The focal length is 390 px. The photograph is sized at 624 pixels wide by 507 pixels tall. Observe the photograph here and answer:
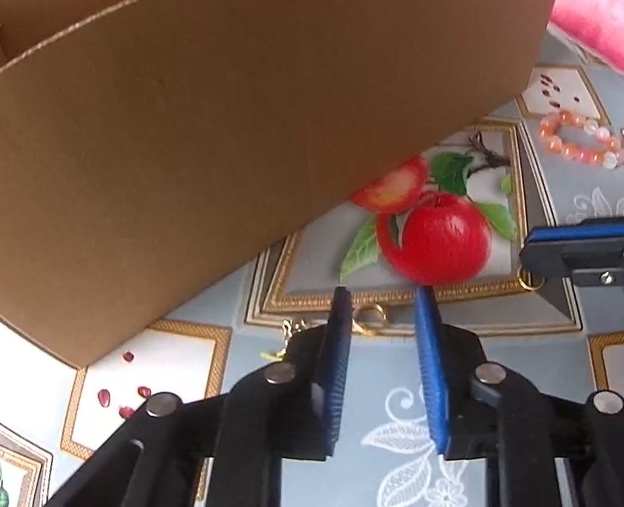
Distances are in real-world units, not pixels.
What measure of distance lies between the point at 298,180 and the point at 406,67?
0.059 meters

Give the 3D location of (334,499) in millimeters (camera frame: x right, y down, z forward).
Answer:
(4, 81, 109)

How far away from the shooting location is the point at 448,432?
6.7 centimetres

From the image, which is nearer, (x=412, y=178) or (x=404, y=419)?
(x=404, y=419)

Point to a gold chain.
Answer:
[368,317]

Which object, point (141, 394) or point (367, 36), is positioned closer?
point (367, 36)

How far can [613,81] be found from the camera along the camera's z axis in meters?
0.208

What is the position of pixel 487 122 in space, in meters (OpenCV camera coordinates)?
(0.101, -0.076, 0.198)

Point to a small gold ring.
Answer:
(532,282)

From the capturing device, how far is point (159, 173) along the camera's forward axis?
10.1 cm

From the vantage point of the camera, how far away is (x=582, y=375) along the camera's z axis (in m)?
0.118

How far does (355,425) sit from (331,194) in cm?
9.3

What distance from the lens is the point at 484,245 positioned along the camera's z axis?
15.6cm

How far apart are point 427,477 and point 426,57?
15.3 centimetres

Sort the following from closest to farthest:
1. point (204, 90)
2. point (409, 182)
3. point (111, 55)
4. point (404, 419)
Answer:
point (111, 55)
point (204, 90)
point (404, 419)
point (409, 182)

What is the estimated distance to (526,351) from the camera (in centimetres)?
12.8

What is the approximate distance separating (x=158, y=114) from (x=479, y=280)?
0.131 metres

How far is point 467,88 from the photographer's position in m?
0.166

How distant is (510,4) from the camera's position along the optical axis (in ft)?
0.436
